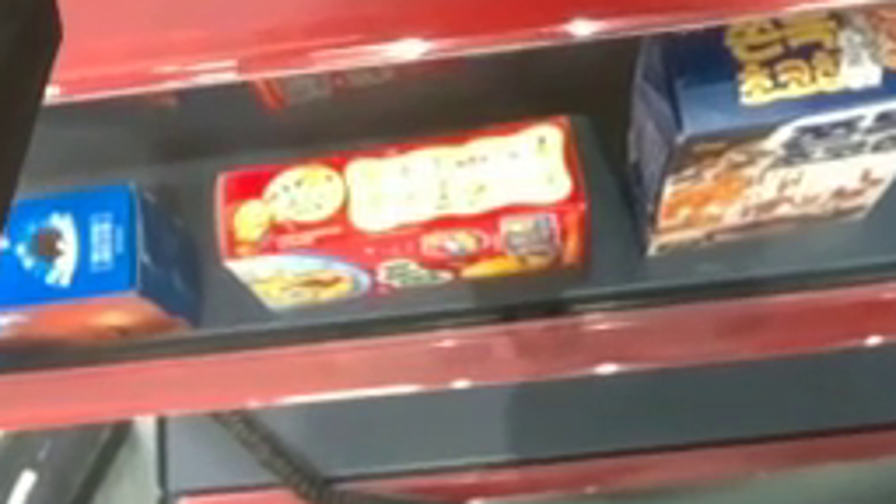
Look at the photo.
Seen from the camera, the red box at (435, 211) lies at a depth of 44.7 cm.
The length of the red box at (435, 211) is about 14.3 cm.
